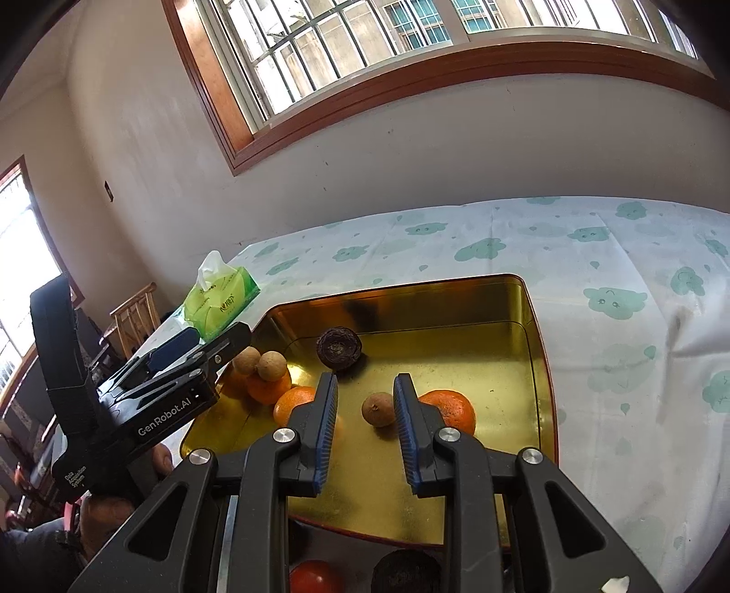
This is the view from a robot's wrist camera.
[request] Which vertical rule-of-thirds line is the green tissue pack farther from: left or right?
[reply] Right
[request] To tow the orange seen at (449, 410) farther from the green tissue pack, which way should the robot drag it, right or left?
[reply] Right
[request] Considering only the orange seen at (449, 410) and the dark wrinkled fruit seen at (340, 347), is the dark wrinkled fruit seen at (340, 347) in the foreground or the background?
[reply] The background
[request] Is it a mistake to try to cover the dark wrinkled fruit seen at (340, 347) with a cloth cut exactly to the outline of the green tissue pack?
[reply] No
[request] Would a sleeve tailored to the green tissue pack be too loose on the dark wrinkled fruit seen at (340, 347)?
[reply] Yes
